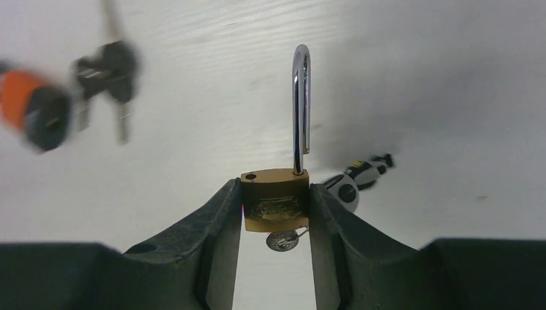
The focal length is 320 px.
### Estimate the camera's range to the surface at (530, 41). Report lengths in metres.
0.153 metres

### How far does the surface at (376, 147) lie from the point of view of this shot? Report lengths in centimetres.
19.2 centimetres

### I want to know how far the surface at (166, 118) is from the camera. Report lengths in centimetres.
21.9 centimetres

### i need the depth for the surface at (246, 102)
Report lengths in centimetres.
20.1 centimetres

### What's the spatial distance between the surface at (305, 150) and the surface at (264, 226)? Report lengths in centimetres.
4.0 centimetres

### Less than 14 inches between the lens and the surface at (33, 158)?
yep

